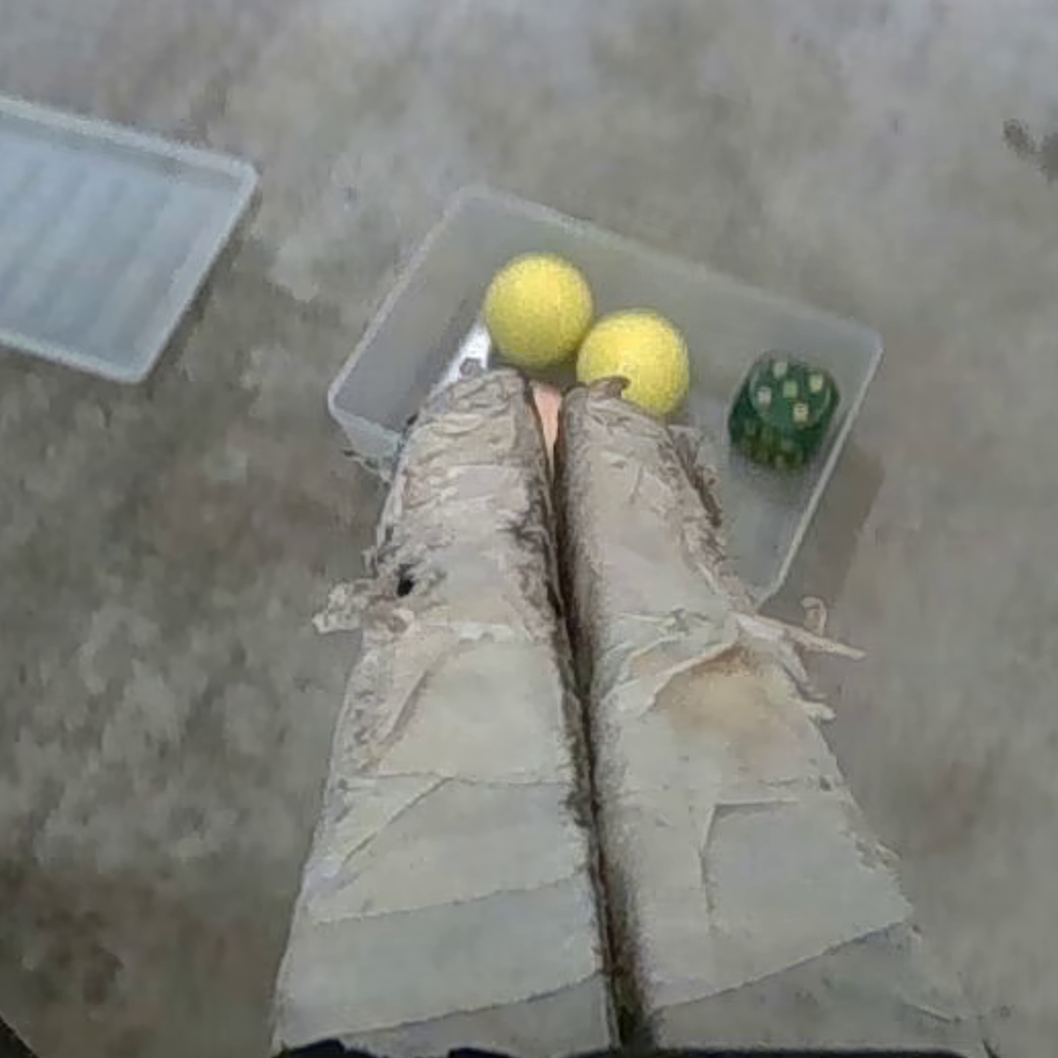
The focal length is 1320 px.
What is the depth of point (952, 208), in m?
0.859
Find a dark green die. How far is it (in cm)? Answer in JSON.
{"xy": [782, 407], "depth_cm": 73.8}
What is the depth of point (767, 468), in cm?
77.5
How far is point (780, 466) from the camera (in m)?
0.763
